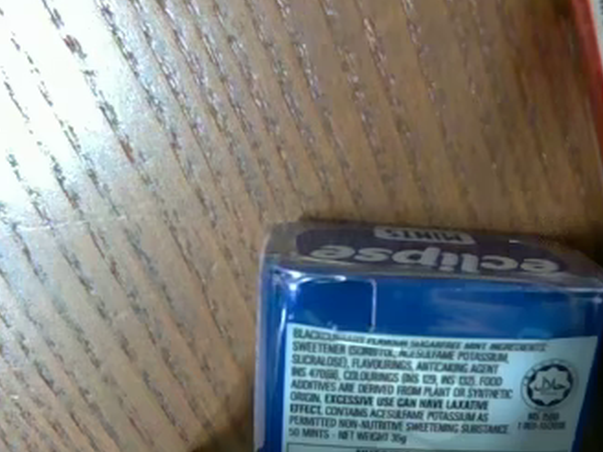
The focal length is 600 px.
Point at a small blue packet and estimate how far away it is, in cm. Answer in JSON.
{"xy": [432, 324], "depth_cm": 6.4}
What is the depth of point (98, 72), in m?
0.07
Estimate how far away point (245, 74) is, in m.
0.07
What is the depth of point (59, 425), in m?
0.09
